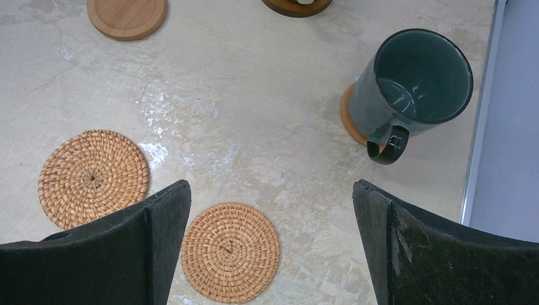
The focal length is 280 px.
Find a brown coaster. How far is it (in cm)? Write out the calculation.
Position in the image: (126, 19)
Opposite edges: (91, 20), (163, 20)
Size in pixels = 163 - 91 = 72 px
Physical size ≈ 8.2 cm
Distance from the camera = focal length × physical size / size in pixels = 280 × 8.2 / 72 = 31.9 cm
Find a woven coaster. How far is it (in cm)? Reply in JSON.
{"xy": [94, 177], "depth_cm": 28.2}
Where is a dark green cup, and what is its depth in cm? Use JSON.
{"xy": [410, 95], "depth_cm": 31.6}
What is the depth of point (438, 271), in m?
0.073
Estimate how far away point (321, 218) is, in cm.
29.8
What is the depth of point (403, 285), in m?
0.093
